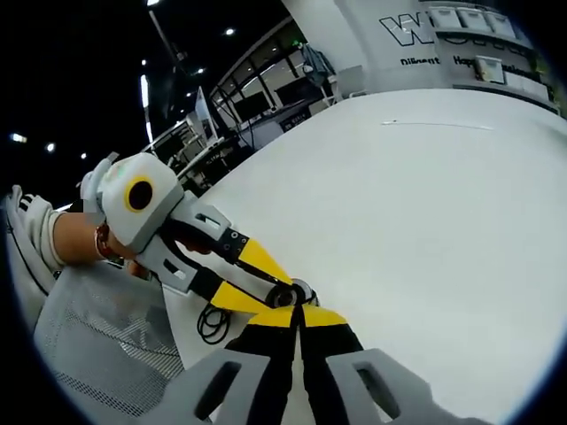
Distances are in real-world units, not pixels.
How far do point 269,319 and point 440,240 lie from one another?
14.9cm

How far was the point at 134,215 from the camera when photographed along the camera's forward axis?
10.7cm

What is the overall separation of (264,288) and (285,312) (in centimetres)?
9.3

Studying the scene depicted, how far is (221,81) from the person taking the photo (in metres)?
3.613

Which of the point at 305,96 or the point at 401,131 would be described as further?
the point at 305,96

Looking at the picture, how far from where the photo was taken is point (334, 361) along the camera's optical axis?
0.049 m

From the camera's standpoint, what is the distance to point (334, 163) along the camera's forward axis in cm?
32.0

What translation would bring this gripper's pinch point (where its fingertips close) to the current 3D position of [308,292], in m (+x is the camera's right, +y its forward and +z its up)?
(0.010, 0.010, 0.004)

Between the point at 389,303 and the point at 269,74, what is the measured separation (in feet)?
14.106

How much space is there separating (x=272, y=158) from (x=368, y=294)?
0.471m

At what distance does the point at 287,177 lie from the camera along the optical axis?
36.3cm

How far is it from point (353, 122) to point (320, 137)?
12.0 centimetres

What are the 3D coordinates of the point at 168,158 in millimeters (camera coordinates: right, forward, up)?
(-2410, 3010, 1162)

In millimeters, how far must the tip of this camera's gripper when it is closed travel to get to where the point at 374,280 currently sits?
64

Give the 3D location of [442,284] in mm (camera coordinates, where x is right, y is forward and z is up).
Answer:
(112, 98, -49)

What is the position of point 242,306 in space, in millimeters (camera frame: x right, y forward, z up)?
(-35, 122, -65)

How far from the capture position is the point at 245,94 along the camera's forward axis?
3.738 metres

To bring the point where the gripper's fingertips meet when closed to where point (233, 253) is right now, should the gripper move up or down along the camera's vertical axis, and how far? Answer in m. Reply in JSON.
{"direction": "up", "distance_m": 0.033}

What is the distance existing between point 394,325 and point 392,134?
0.358 meters

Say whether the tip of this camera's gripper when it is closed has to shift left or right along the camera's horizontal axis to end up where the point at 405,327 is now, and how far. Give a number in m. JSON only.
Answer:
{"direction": "right", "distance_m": 0.073}

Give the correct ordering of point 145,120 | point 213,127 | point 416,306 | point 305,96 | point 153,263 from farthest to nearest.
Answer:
point 145,120 > point 305,96 > point 213,127 > point 153,263 > point 416,306

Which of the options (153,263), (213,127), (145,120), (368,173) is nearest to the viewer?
(153,263)

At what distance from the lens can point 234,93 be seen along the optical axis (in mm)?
3849

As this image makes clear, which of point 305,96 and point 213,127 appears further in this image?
point 305,96

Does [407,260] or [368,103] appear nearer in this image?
[407,260]

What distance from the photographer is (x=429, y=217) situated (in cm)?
14.7

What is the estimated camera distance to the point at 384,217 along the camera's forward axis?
0.176 metres
